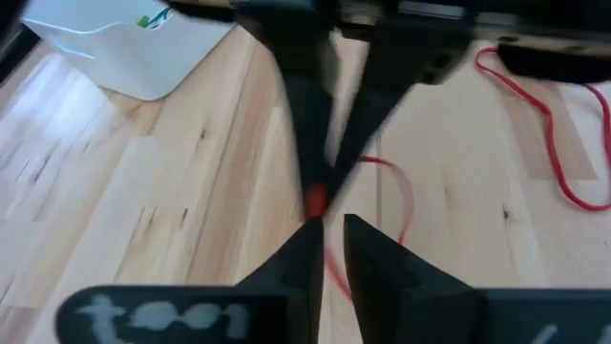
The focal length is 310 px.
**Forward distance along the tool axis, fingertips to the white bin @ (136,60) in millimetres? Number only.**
192

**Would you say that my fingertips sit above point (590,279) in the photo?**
yes

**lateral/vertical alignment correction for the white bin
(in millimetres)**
left by 162; up by 58

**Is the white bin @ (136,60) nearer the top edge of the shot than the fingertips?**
yes

